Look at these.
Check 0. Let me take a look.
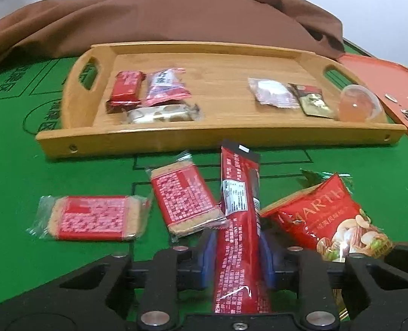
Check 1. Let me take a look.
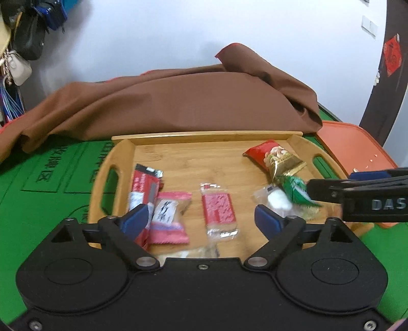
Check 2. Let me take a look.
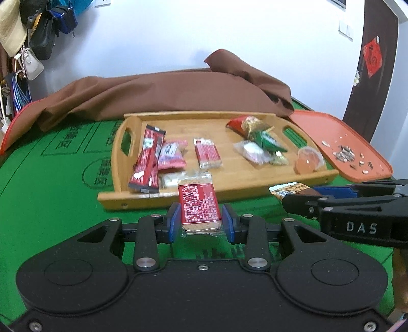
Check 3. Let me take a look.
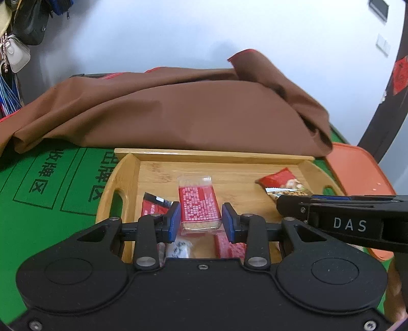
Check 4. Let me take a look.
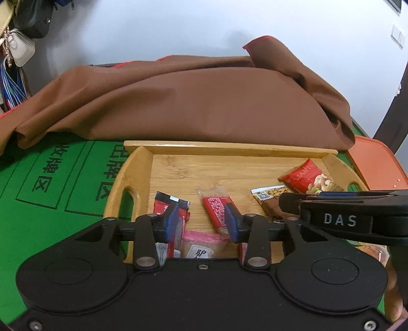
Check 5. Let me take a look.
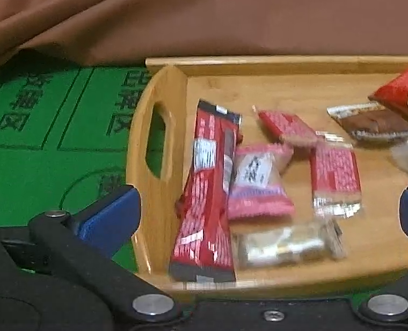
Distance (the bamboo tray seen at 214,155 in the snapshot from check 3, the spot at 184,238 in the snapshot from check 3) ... 6 inches
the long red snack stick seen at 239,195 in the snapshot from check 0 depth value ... 7 inches
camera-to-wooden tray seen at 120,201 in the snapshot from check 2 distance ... 8 inches
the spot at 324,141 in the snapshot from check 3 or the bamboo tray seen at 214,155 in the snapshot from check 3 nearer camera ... the bamboo tray seen at 214,155 in the snapshot from check 3
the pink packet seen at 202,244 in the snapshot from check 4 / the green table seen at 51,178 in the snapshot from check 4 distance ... 10 inches
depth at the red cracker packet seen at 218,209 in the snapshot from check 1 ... 9 inches
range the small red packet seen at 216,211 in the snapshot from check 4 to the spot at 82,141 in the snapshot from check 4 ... 10 inches
